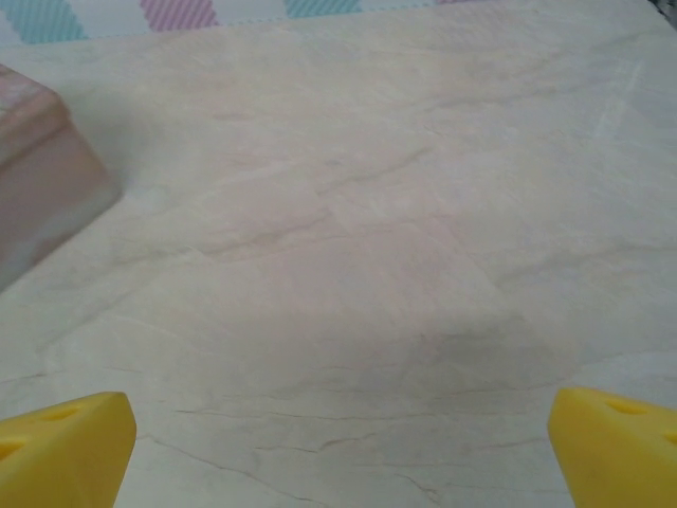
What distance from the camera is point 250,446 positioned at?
205 mm

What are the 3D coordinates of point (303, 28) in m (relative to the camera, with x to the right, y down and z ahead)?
(-0.034, -0.254, 0.462)

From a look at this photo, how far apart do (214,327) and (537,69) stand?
13.75 inches

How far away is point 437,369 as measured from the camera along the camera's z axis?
21.7 centimetres

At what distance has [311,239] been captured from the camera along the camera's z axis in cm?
27.8

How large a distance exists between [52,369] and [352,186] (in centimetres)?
22.3

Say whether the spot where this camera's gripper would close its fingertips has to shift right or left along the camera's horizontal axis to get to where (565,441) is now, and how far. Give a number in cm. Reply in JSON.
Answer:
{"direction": "right", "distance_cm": 4.8}

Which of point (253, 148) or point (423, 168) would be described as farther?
point (253, 148)

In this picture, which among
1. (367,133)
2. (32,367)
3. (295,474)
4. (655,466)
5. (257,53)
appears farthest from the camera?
(257,53)

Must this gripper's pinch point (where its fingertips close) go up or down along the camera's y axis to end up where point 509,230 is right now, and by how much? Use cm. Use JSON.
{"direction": "up", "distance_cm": 5.1}

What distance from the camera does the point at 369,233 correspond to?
276 mm

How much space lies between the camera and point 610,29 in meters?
0.39

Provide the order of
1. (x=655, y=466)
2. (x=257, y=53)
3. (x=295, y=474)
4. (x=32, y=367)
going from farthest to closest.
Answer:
1. (x=257, y=53)
2. (x=32, y=367)
3. (x=295, y=474)
4. (x=655, y=466)

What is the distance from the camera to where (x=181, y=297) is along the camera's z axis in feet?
0.86

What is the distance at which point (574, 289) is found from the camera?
236mm

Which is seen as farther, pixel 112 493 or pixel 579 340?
pixel 579 340

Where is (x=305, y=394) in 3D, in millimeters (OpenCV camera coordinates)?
(-15, 72, 217)

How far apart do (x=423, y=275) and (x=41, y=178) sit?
253 mm

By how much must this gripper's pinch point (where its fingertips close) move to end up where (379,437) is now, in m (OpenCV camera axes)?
(0.021, 0.053, 0.108)

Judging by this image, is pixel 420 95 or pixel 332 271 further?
pixel 420 95

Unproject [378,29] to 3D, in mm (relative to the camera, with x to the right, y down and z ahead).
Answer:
(48, -242, 442)

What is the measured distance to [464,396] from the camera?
0.21 meters

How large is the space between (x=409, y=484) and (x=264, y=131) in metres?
0.28

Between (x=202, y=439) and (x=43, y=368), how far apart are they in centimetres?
11.3

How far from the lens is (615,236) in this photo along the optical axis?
10.02 inches

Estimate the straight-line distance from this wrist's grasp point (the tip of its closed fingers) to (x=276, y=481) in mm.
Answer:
127

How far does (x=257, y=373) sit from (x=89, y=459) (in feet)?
0.49
